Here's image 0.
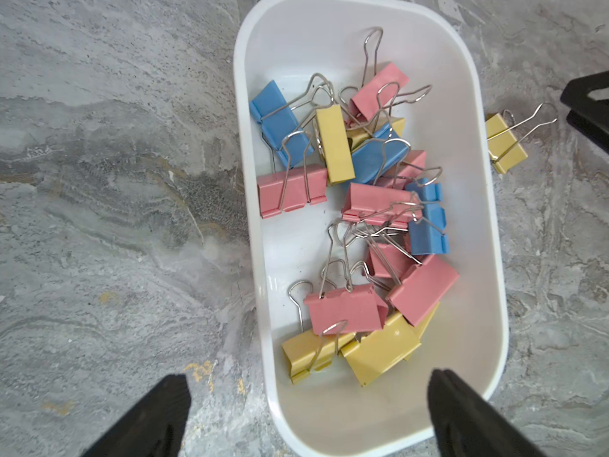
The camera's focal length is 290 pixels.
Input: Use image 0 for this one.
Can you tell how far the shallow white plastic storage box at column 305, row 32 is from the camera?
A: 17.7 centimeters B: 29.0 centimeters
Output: A
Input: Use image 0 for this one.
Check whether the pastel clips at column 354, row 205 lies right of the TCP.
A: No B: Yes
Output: B
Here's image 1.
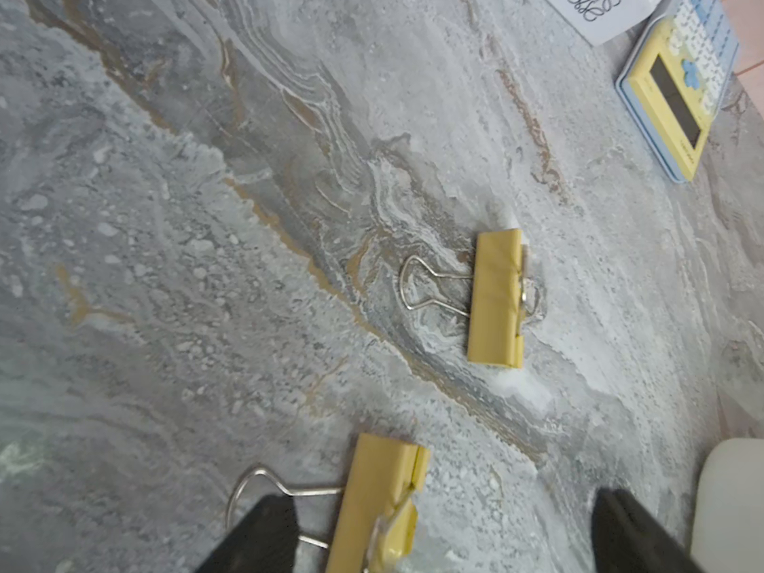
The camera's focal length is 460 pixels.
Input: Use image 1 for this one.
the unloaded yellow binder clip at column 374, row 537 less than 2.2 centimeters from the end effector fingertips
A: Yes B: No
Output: B
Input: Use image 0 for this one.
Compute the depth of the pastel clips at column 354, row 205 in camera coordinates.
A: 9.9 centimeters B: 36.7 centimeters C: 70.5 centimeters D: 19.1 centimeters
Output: D
